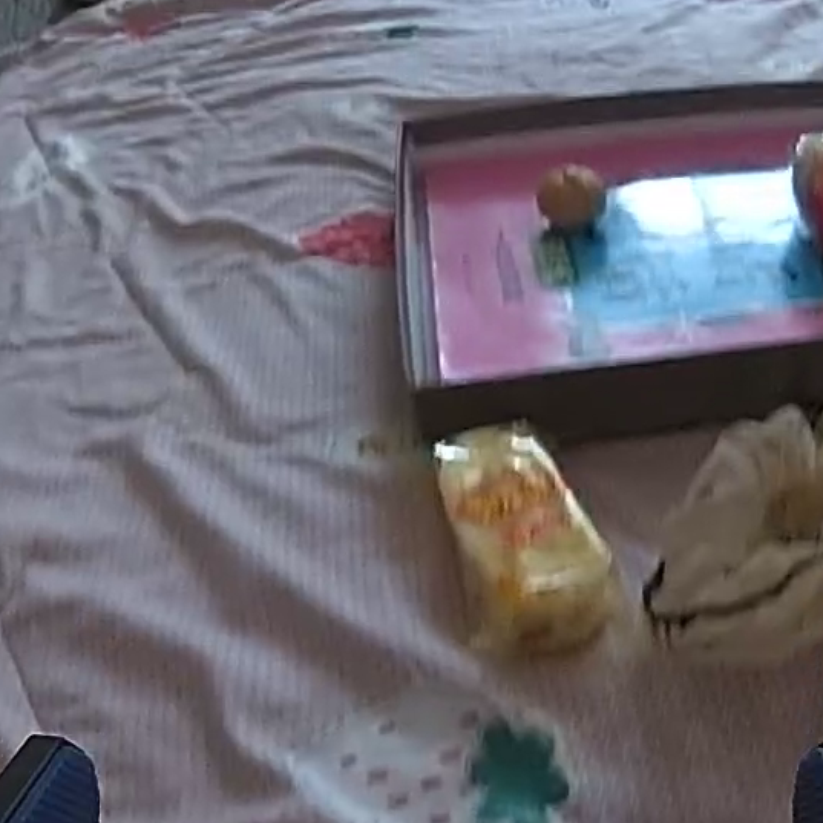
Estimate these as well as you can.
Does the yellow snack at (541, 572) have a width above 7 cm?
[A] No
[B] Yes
[A]
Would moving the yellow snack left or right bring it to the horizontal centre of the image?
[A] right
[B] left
[B]
